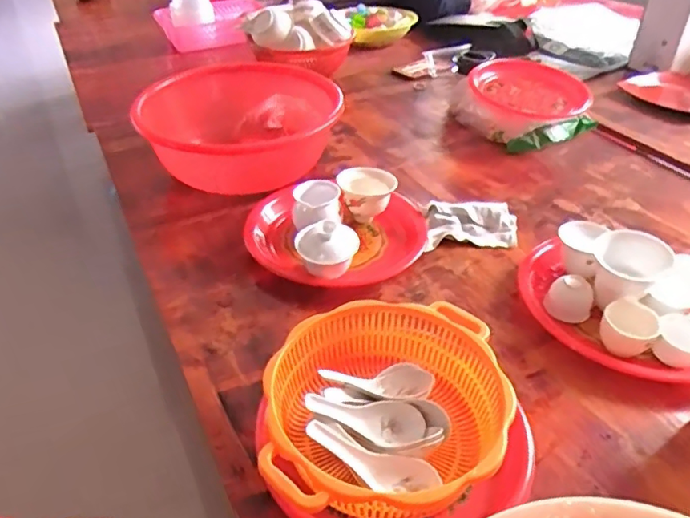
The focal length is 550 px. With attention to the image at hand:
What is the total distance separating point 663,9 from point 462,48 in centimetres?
44.7

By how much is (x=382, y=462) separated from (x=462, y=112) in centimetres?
81.8

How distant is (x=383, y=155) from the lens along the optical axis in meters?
1.08

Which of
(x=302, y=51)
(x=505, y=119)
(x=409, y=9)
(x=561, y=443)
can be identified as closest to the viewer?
(x=561, y=443)

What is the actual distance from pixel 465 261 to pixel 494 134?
383 mm

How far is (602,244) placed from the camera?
2.224 feet

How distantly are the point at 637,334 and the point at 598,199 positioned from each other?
1.220 ft

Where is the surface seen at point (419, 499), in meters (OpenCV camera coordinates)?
(0.056, 0.182, 0.416)

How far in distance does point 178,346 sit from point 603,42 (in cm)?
155.0

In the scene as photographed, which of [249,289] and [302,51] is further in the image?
[302,51]

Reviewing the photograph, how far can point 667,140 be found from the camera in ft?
3.48

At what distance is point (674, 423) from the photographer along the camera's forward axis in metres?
0.57

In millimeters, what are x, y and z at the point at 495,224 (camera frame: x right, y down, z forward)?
(225, -51, 831)

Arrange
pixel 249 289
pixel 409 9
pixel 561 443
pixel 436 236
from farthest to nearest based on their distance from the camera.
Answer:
pixel 409 9, pixel 436 236, pixel 249 289, pixel 561 443

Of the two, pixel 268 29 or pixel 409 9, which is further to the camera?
pixel 409 9

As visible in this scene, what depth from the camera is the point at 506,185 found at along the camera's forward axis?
0.94m

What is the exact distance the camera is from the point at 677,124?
1.13 m

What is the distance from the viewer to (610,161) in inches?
40.64

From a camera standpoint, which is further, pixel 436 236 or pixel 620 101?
pixel 620 101

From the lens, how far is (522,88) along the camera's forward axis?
3.638ft

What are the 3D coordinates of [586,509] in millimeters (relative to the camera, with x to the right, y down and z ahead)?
(167, 174, 386)

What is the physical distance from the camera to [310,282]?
2.358 ft

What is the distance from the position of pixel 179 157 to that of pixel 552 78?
74.0 centimetres
